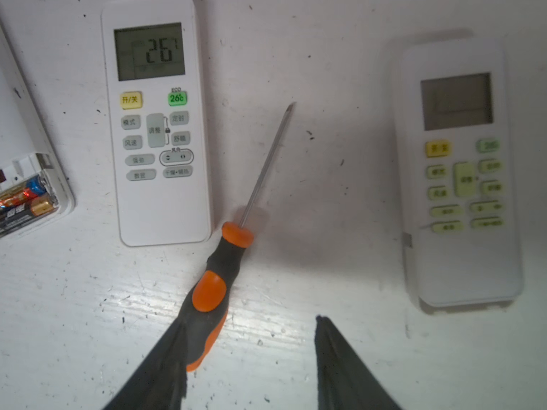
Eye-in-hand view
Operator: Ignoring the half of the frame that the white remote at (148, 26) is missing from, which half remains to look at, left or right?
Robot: Left.
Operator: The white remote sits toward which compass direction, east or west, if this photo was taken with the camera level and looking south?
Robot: East.
